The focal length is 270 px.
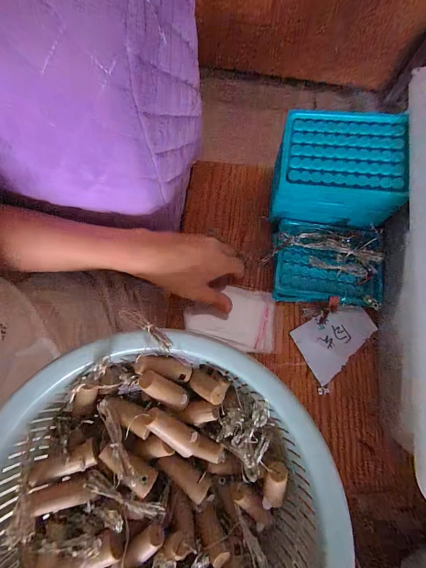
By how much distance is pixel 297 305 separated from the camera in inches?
13.39

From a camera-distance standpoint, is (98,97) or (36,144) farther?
(36,144)

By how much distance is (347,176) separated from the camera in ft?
0.917

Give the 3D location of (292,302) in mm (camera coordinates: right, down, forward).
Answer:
(99, 24, 341)

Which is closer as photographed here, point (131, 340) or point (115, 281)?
point (131, 340)

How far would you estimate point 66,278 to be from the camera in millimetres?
352

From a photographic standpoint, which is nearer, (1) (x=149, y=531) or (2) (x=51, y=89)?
(2) (x=51, y=89)

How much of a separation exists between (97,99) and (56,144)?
6.3 cm

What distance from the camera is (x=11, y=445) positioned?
0.218 meters

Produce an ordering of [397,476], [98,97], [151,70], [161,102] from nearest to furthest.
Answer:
[98,97]
[151,70]
[161,102]
[397,476]

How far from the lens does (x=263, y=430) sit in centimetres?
25.1

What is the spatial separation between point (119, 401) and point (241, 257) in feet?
0.667

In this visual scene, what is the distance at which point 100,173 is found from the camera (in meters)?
0.239

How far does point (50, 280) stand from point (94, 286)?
2.05 inches

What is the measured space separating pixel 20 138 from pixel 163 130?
4.54 inches

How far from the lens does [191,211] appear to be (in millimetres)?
382

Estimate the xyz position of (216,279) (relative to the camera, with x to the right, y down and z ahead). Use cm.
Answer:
(0.4, -0.5, 29.8)

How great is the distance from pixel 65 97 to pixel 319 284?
0.992 ft

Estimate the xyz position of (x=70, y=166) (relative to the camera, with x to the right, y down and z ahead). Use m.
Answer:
(-0.123, -0.101, 0.235)

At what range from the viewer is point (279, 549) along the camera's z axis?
9.43 inches

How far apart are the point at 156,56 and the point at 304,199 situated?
0.629 ft

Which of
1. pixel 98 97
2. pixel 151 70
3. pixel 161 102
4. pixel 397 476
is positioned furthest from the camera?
pixel 397 476

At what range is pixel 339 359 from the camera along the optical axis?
32.9 centimetres
